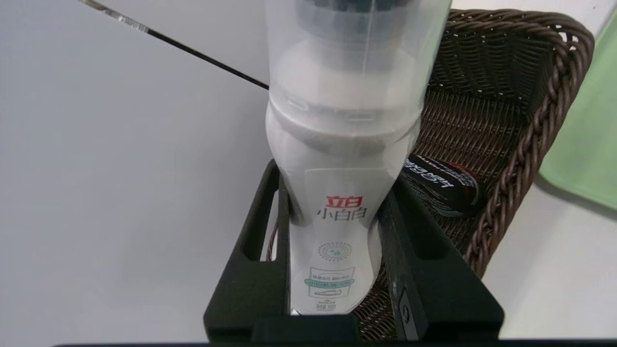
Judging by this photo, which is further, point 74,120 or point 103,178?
point 103,178

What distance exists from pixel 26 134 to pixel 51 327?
0.172 m

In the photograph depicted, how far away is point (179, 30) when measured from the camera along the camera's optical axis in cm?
23.3

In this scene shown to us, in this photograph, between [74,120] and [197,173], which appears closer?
[74,120]

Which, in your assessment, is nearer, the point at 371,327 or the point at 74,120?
the point at 74,120

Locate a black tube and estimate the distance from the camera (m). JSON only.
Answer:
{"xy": [445, 185], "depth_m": 0.239}

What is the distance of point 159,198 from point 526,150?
28.5cm

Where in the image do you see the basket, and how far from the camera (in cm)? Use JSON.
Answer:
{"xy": [530, 120], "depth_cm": 21.6}

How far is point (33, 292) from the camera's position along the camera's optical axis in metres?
0.248

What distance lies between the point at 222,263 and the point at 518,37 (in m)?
0.339

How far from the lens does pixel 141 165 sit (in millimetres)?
257

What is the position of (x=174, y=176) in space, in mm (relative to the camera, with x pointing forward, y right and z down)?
(276, -119, 1)

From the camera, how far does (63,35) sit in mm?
202

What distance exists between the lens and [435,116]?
0.345 m

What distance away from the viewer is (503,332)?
0.268m

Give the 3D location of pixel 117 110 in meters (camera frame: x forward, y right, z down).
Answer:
(0.232, -0.143, -0.049)

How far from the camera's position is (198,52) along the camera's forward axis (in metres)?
0.247

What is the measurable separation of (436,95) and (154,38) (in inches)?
11.24

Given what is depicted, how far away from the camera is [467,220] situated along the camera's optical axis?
0.966ft
